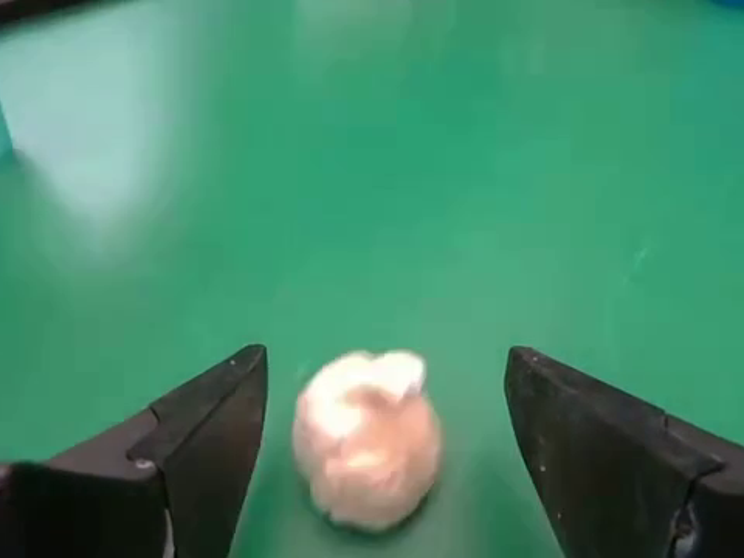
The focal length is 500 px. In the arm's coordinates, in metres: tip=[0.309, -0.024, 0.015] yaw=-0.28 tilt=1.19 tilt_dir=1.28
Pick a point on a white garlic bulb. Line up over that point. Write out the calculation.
White garlic bulb: at (368, 439)
Going straight down, the gripper lands at: (373, 371)
Offset right in the picture ≈ -0.002 m
Offset up in the picture ≈ -0.014 m
Picture right, in the arm's axes = (cos(yaw), sin(yaw)) = (cos(-0.28), sin(-0.28)) = (0.961, -0.276)
Picture up, in the arm's axes = (-sin(yaw), cos(yaw)) = (0.276, 0.961)
Move = offset right · picture right + offset up · picture up = -0.002 · (0.961, -0.276) + (-0.014) · (0.276, 0.961) = (-0.006, -0.013) m
New position = tip + move = (0.309, -0.024) + (-0.006, -0.013) = (0.303, -0.037) m
Distance to move = √((-0.006)² + (-0.013)²) = 0.014 m
Lined up before moving (within 0.02 m)? 0.014 < 0.02, so yes
